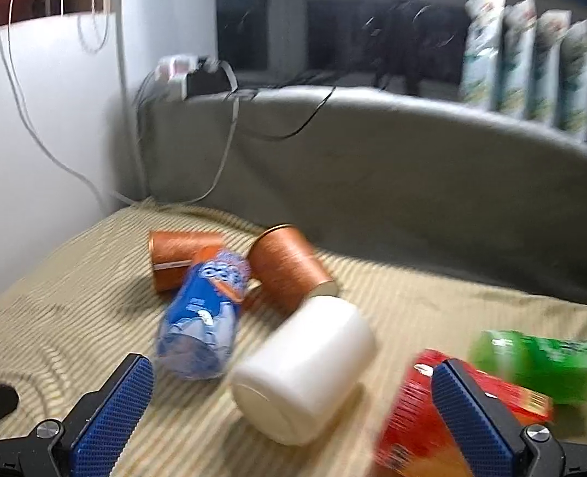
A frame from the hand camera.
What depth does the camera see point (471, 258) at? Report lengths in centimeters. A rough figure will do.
Around 42 cm.
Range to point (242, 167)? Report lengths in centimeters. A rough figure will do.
It's roughly 51 cm from the lens.
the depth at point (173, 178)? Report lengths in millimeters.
The depth is 580 mm.
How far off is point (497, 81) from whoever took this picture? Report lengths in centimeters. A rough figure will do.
The camera is 45 cm from point (497, 81).
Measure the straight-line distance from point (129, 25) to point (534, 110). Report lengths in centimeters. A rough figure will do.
They're about 76 cm apart.
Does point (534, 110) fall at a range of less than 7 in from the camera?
Nope
